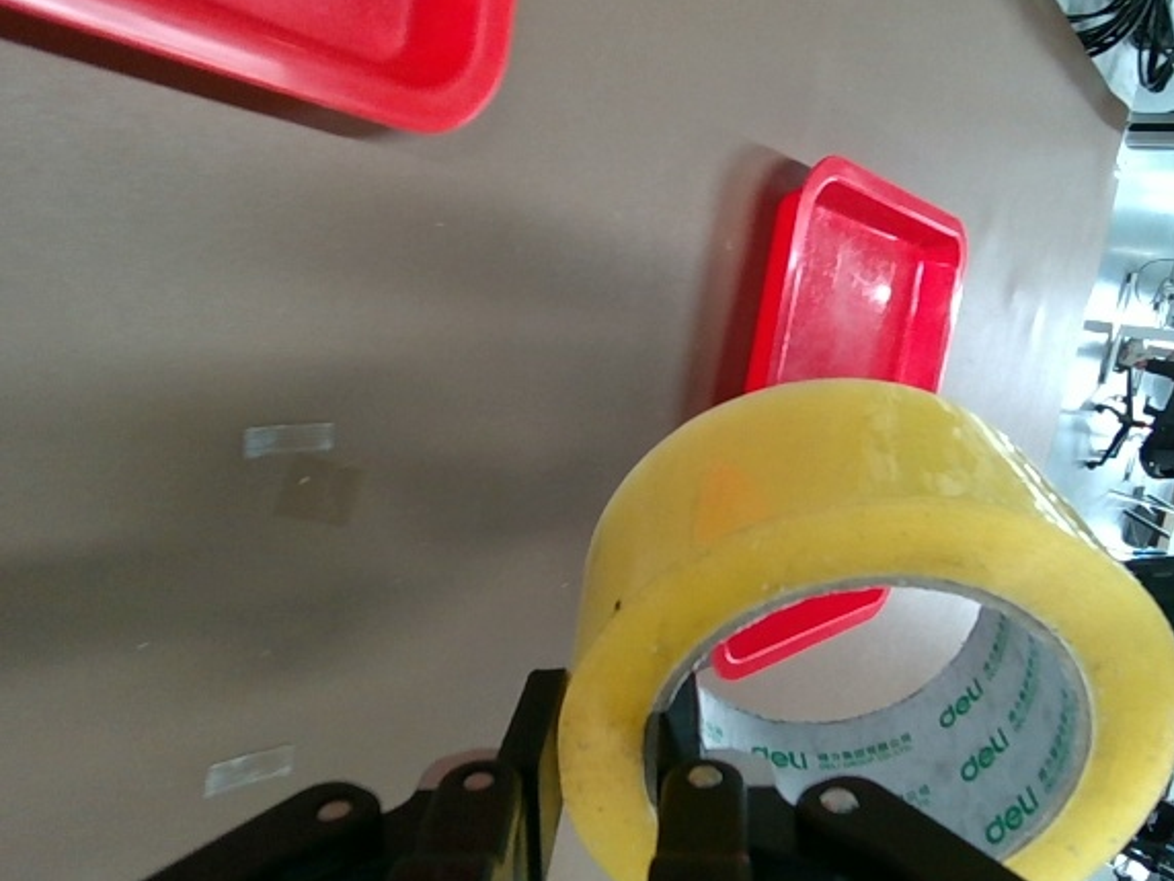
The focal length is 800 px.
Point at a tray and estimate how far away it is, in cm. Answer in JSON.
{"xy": [271, 1], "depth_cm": 24.9}
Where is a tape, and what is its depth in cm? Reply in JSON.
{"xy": [801, 489], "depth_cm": 12.8}
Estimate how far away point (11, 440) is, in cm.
22.8
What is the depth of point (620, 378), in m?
0.419
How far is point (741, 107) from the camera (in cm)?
44.6
